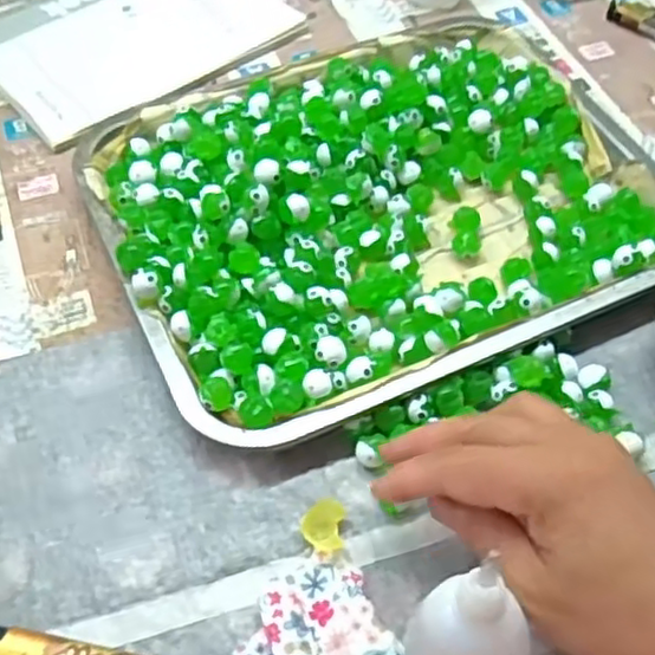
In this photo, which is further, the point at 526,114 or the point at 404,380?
the point at 526,114

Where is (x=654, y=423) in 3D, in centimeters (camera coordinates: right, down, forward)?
(15.9, 4.7, 38.4)

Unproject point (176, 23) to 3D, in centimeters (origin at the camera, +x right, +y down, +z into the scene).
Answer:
(-10.3, -20.7, 55.2)

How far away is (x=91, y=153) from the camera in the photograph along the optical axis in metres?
0.462

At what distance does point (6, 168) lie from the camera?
48.2 centimetres

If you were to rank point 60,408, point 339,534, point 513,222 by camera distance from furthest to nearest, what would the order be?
1. point 513,222
2. point 60,408
3. point 339,534

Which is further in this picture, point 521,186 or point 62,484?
point 521,186

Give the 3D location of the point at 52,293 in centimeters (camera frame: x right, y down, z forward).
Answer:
(-14.7, -1.8, 42.7)

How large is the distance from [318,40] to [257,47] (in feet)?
0.143

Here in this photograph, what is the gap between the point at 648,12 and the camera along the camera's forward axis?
560mm

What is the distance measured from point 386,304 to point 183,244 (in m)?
0.109

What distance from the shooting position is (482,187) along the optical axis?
47.4 cm

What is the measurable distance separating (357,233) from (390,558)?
0.587ft

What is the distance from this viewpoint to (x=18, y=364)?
39.8 cm

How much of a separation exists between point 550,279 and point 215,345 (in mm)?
175

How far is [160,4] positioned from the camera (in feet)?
1.839

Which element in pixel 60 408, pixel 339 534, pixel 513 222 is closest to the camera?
pixel 339 534

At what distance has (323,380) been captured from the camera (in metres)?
0.368

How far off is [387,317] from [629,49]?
0.295m

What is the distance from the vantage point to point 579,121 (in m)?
0.486

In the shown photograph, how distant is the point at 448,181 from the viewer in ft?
1.526

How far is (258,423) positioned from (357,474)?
5.2cm

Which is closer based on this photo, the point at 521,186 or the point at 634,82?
the point at 521,186
